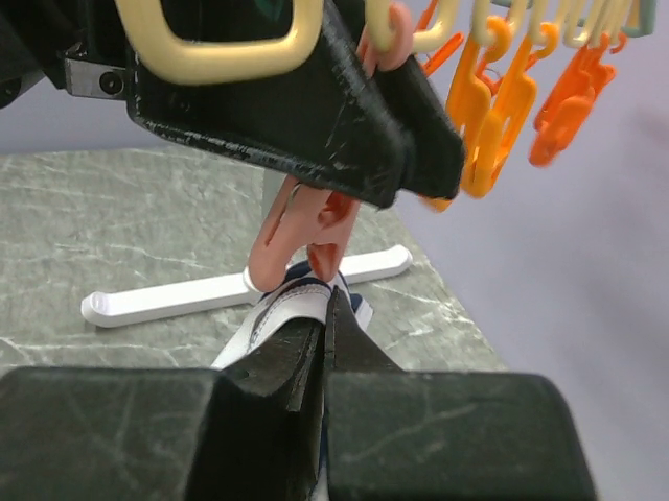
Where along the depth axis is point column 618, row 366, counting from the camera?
Roughly 35.0cm from the viewpoint.
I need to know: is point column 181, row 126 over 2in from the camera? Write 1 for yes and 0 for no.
1
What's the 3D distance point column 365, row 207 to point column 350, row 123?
The distance is about 56.3cm.
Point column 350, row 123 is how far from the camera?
The depth is 8.0cm.
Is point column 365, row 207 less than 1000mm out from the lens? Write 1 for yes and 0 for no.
1
